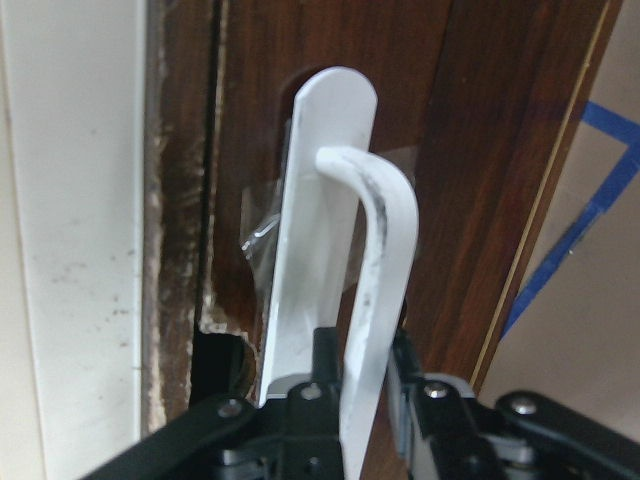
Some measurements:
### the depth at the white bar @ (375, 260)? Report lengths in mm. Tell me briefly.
From the lens, the white bar @ (375, 260) is about 116 millimetres away.

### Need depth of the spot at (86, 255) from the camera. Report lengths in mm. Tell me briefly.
The spot at (86, 255) appears at a camera distance of 116 millimetres.

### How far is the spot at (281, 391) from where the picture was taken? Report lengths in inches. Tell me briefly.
The spot at (281, 391) has a depth from the camera of 5.8 inches.

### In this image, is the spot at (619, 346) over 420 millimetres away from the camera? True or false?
False.

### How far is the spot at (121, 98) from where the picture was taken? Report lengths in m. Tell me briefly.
In camera coordinates, the spot at (121, 98) has a depth of 0.104 metres.

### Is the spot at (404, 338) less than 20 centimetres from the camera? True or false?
True.

